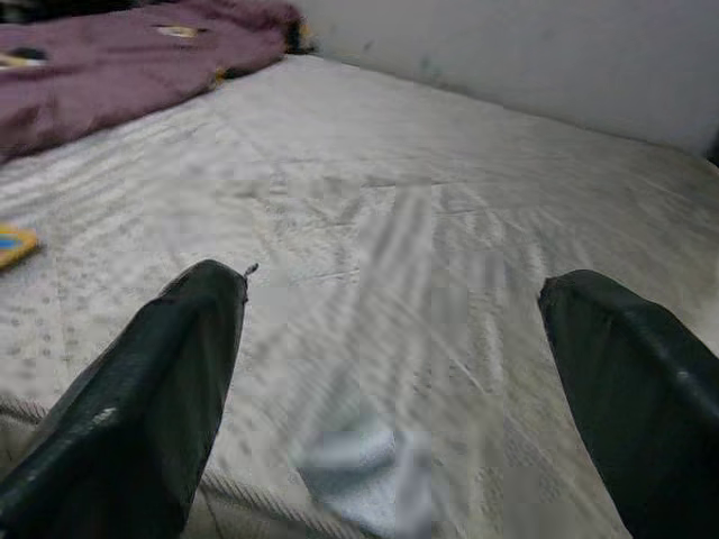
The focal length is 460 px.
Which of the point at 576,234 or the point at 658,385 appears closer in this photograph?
the point at 658,385

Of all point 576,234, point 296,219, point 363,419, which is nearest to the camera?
point 363,419

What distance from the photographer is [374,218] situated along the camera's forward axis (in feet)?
1.978

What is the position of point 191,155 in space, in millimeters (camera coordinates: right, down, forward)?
(-243, -157, 655)

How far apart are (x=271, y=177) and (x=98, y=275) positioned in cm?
28.8

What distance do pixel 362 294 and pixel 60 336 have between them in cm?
26.1

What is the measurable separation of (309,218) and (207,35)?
0.863 m

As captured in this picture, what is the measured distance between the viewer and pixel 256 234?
1.703ft

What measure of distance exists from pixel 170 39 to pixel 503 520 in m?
1.161

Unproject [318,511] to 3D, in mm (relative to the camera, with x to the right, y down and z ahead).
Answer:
(-25, 151, 277)

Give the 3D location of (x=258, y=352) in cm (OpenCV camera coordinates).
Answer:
(-8.3, 7.2, 37.3)

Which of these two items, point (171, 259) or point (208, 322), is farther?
point (171, 259)

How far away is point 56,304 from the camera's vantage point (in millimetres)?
377

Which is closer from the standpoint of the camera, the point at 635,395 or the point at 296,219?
the point at 635,395

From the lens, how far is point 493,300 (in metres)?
0.498

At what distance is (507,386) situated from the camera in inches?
15.46

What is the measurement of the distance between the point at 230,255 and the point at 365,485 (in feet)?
0.925

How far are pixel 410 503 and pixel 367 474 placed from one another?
3.7 cm

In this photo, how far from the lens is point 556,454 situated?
1.126 ft

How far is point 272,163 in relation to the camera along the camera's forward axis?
0.685 metres

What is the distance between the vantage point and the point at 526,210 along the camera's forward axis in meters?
0.723

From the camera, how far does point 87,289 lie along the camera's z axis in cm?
39.8

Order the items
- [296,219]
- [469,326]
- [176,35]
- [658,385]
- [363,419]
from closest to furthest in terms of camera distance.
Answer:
1. [658,385]
2. [363,419]
3. [469,326]
4. [296,219]
5. [176,35]
